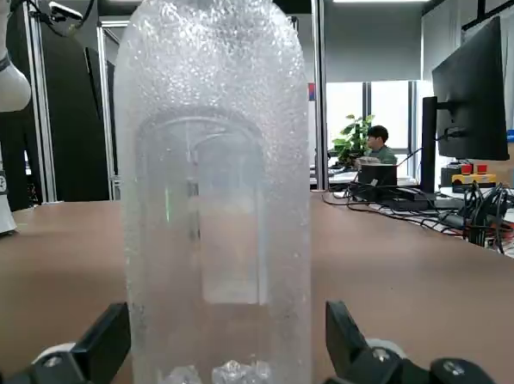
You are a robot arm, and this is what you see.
Sideways move to line up with the ice cube at column 183, row 380, please. (in cm) Roughly is fine. Say it as you would aloud. Answer: Left: two centimetres.
For the fingertips to meet the bottle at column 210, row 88, what sideways, vertical and forward/back shift is required? (in cm) Roughly is fine. Say it as you would aloud. Answer: Left: one centimetre, then up: ten centimetres, then back: two centimetres.
From where this photo was taken, how far away is the ice cube at column 183, row 380? (in cm) Roughly is fine. Say it as you would aloud. Answer: Thirteen centimetres.
